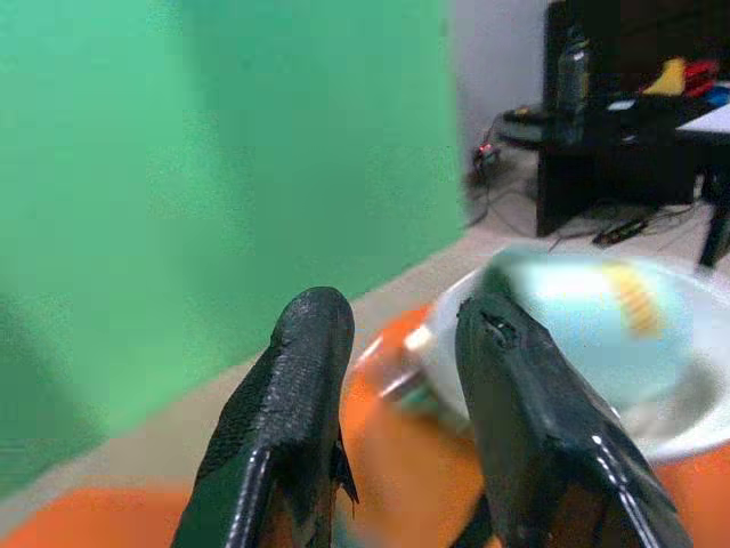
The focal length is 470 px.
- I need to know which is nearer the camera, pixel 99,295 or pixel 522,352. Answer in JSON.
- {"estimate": "pixel 522,352"}
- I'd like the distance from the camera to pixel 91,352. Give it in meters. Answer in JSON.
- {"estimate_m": 0.300}
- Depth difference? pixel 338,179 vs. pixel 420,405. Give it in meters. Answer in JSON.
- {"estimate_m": 0.082}
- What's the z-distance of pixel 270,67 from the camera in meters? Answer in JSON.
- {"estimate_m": 0.315}
